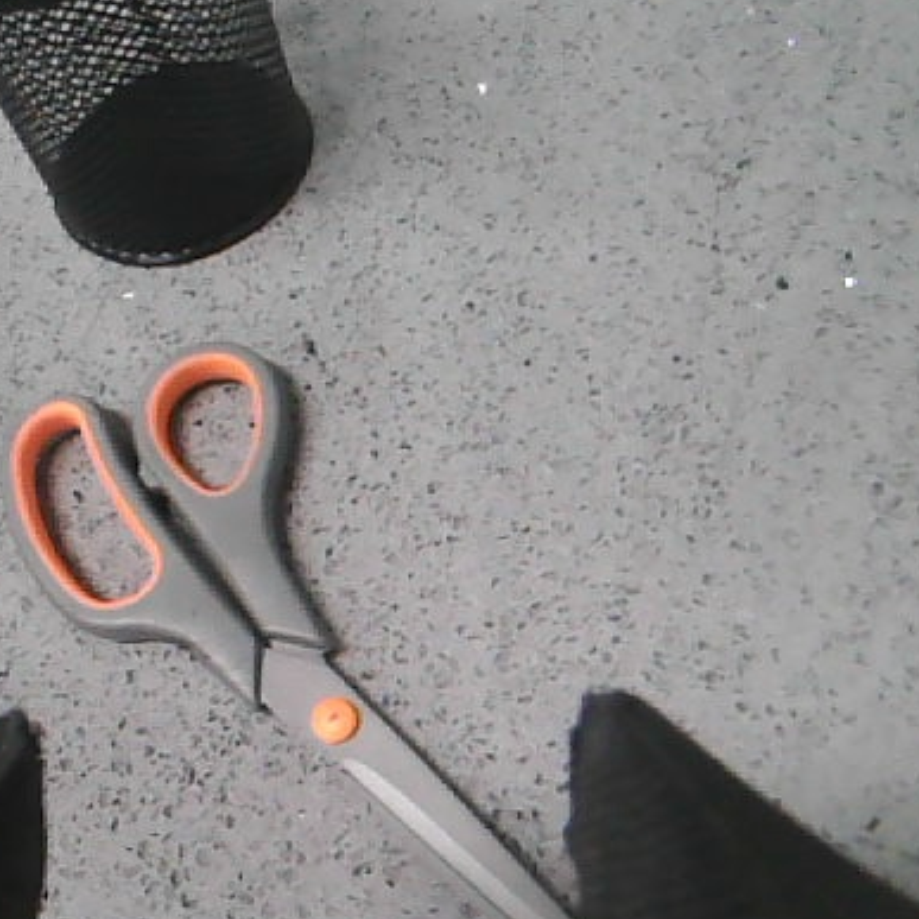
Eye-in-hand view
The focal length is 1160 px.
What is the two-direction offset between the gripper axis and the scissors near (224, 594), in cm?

Left 2.0 cm, down 5.0 cm.

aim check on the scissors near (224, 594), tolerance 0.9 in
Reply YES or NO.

NO.

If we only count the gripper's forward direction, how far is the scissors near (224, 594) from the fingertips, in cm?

14.5 cm.

